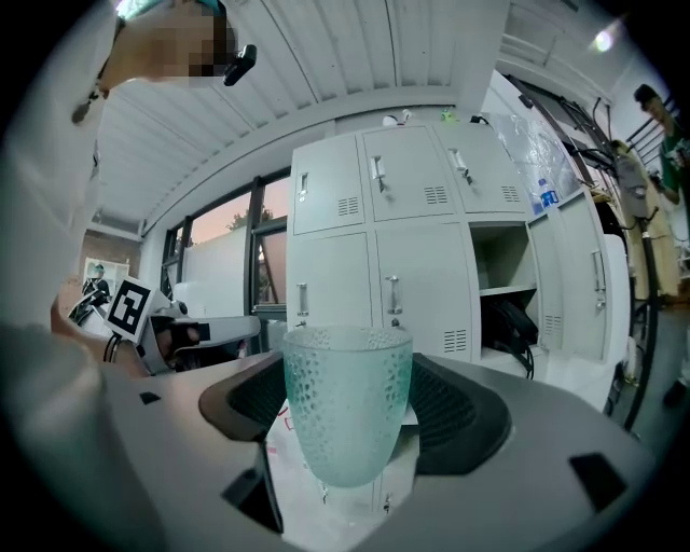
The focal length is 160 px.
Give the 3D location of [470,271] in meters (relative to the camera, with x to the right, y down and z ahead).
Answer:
(0.357, -0.011, 0.401)

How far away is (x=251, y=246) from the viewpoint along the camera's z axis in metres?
1.473

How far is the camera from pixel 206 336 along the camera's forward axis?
0.446ft

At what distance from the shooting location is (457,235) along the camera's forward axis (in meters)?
0.421

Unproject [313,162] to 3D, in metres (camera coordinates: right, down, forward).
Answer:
(-0.136, -0.465, 0.586)

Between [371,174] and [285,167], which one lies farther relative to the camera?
[285,167]

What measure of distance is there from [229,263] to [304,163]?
156.8 cm

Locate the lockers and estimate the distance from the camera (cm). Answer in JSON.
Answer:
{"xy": [415, 270], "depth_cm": 44.3}

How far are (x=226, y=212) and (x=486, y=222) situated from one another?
8.194 feet

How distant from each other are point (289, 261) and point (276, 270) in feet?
3.399

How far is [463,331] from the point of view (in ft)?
1.273

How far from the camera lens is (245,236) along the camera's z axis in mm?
1585

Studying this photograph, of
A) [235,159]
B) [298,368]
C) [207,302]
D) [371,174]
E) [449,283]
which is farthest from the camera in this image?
[207,302]

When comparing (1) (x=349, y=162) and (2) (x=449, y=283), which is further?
(1) (x=349, y=162)

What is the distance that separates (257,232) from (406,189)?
148.2 centimetres

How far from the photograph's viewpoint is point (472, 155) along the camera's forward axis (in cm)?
42.4

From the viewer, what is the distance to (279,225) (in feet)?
4.641

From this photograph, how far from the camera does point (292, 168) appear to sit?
0.610 metres
